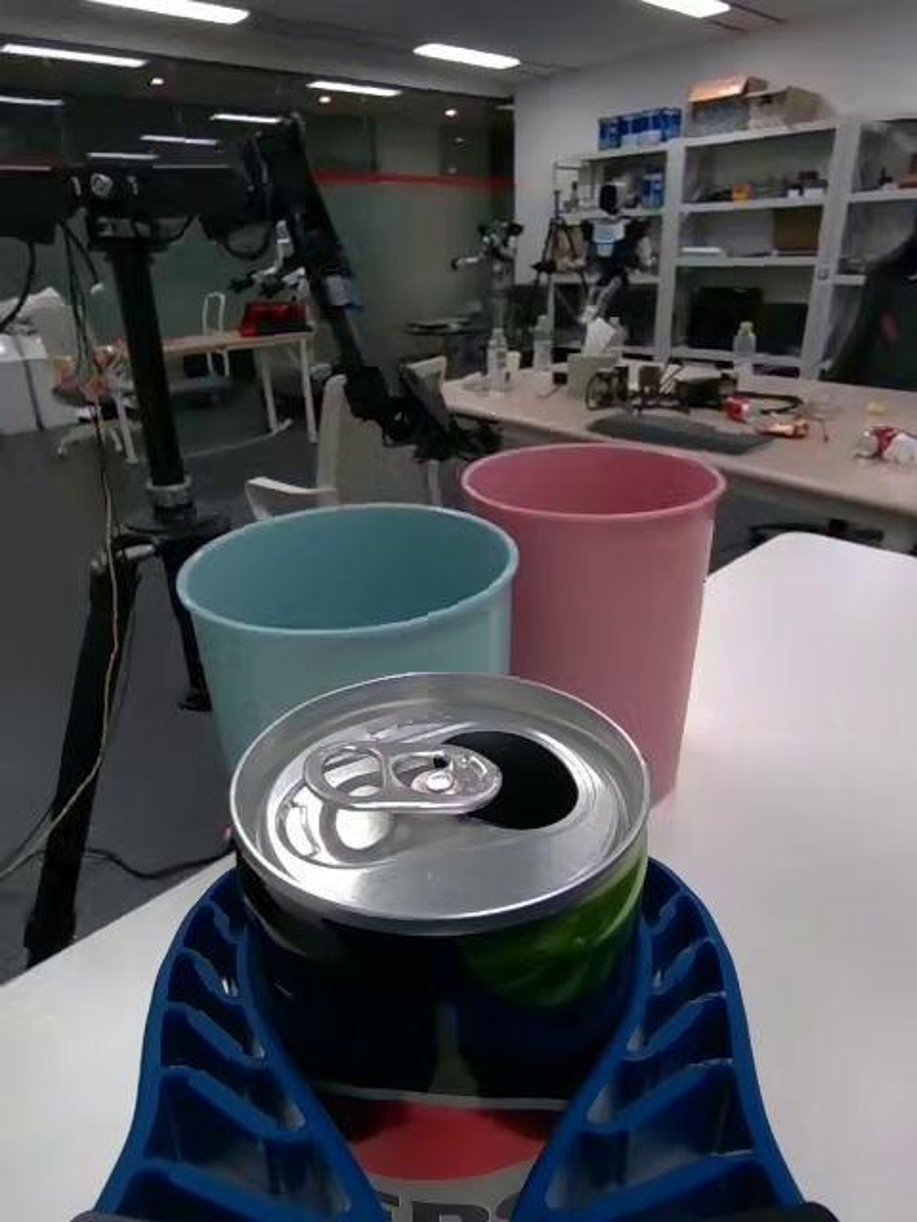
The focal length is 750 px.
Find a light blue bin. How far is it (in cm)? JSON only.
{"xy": [249, 646], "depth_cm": 30.8}
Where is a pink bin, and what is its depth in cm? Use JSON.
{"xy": [610, 583], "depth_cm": 42.6}
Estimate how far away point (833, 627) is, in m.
0.746
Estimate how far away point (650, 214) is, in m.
7.004
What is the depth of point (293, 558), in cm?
43.5
